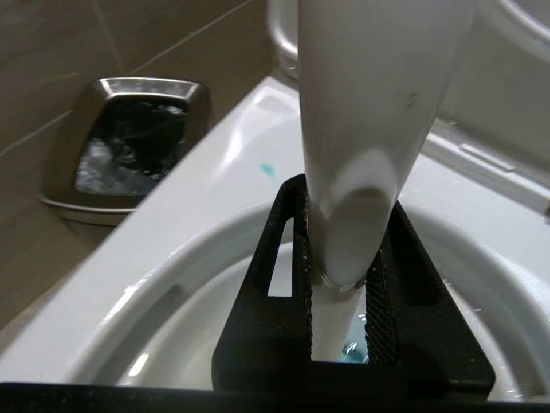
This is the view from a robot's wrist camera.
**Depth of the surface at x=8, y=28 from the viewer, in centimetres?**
43.2

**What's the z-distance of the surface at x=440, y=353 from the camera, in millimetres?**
68

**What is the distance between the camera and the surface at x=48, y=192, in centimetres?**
42.9

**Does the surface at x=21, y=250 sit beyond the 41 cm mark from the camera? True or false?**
true

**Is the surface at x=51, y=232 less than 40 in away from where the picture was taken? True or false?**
true

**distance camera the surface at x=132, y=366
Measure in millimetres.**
267

